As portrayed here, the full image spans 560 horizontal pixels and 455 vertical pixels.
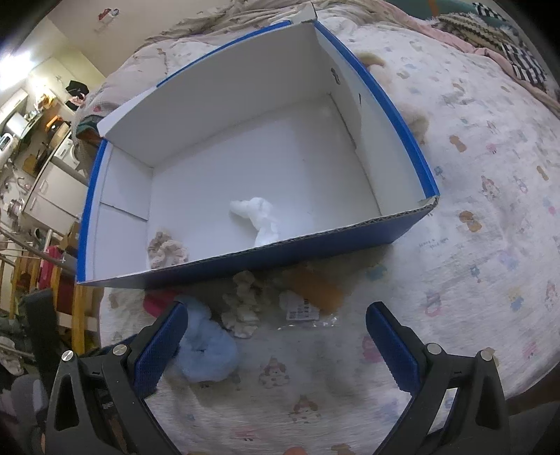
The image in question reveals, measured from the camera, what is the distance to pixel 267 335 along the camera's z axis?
0.195 metres

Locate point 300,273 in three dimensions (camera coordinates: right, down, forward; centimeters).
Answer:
(2.0, 2.8, 19.4)

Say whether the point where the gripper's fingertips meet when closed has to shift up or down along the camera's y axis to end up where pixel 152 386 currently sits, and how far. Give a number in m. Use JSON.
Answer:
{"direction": "down", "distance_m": 0.023}

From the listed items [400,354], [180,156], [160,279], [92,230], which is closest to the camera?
[400,354]

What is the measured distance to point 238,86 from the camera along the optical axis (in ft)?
0.704

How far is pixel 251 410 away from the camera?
6.52 inches

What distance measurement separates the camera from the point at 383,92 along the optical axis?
0.096 m

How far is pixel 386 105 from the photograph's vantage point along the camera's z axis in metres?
0.096

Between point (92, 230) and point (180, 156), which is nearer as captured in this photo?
point (92, 230)

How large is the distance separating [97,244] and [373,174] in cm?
33.0

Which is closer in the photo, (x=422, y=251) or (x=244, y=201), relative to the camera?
(x=422, y=251)

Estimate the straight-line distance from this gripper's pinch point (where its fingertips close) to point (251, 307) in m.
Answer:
0.074

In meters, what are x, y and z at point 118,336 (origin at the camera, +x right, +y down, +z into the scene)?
(-0.265, 0.155, 0.260)

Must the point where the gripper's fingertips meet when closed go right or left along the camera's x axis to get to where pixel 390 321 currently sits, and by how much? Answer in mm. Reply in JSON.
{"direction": "right", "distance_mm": 51}

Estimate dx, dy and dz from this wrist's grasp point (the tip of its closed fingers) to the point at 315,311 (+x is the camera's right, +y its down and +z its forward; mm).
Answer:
(33, 26, 59)

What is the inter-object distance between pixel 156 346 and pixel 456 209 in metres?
0.271

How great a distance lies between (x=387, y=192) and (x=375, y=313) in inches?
4.13

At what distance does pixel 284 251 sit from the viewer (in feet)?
0.406

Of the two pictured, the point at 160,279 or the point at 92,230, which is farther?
the point at 92,230

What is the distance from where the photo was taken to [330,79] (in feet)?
0.695

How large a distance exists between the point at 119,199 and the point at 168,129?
0.126 meters

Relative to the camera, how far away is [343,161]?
219 mm

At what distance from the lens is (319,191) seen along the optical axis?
0.221m

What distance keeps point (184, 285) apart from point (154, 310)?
5.1cm

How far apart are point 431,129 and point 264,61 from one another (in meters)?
0.230

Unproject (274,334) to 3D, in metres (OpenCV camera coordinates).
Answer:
(-0.004, 0.088, 0.194)

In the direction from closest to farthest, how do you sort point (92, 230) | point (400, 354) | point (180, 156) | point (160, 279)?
1. point (400, 354)
2. point (160, 279)
3. point (92, 230)
4. point (180, 156)
